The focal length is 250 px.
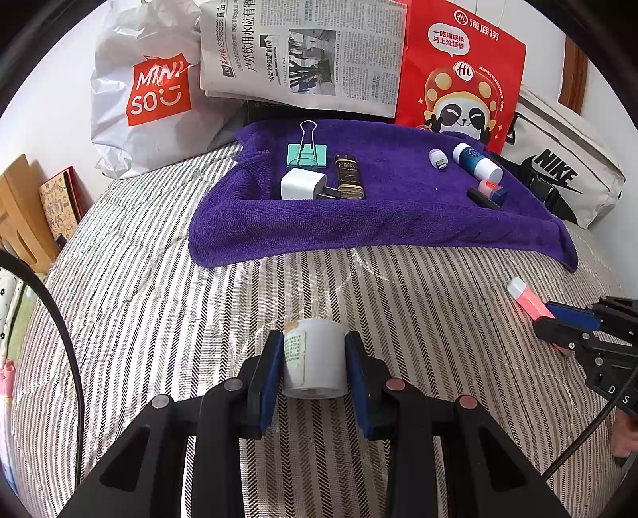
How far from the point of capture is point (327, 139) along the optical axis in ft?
0.908

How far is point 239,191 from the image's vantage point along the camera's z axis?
0.491 ft

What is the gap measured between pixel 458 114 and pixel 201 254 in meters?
0.396

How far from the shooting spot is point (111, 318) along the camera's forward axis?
12.8 cm

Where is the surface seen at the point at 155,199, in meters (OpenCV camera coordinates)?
(-0.175, -0.085, 0.217)

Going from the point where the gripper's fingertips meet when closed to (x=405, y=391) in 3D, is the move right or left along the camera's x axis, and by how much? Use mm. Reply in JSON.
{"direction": "right", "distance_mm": 31}

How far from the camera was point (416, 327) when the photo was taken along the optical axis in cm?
13.4

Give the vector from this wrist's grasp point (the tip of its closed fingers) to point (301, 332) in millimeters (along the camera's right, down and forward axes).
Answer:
(-5, -11, -27)

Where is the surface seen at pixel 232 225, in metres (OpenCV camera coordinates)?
(-0.051, -0.032, 0.143)

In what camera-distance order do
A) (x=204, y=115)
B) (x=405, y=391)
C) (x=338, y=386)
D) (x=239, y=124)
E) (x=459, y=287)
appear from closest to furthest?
1. (x=405, y=391)
2. (x=338, y=386)
3. (x=459, y=287)
4. (x=204, y=115)
5. (x=239, y=124)

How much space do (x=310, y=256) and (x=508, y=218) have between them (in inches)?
6.74

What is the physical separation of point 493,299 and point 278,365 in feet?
0.518

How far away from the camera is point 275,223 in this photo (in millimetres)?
144

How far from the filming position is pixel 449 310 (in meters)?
0.141

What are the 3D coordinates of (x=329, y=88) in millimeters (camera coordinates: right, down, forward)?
(19, -241, 245)

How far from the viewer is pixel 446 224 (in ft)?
0.513

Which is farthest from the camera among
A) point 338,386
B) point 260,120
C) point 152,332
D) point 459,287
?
point 260,120

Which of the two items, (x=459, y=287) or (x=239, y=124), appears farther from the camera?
(x=239, y=124)

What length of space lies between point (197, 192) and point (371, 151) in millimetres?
217

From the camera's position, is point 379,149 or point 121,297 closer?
point 121,297

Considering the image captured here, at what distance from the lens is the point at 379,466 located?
0.085 meters

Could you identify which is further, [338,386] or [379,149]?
[379,149]

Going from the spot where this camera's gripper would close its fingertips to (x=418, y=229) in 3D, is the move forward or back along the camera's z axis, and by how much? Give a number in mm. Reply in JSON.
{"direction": "forward", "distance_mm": 30}

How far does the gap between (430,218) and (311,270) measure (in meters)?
0.091

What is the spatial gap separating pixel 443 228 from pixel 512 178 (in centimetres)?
20.8

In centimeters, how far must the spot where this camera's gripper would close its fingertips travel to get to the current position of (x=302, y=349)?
3.2

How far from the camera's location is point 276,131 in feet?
0.862
